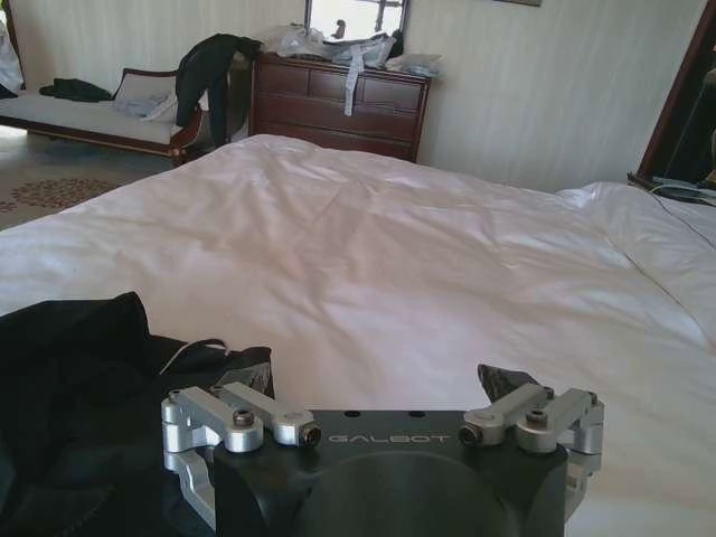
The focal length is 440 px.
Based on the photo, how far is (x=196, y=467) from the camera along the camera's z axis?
15.5 centimetres

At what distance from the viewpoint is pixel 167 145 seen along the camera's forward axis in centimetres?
286.6

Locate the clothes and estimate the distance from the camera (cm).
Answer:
(78,391), 32.6 cm

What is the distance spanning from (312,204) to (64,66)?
3778 millimetres

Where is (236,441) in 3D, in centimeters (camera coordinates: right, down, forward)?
(-3.2, 4.7, 12.0)

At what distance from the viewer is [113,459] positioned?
0.283 metres

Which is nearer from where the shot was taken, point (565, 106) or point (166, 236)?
point (166, 236)

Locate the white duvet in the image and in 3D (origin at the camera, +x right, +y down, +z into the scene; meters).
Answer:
[370,246], at (0.031, -0.042, 0.759)

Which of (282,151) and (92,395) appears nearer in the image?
(92,395)

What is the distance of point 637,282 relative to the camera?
2.488ft

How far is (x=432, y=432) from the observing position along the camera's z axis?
130mm

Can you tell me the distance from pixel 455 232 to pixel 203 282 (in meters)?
0.542

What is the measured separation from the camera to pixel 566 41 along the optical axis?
114.57 inches

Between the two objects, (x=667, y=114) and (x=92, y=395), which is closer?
(x=92, y=395)

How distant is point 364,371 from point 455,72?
312.3 centimetres

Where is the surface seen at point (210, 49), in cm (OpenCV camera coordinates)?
(-83.4, -130.0, 255.1)

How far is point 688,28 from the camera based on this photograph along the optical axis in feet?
9.081

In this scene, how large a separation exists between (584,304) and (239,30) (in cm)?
337.8

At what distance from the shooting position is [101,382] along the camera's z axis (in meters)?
0.336
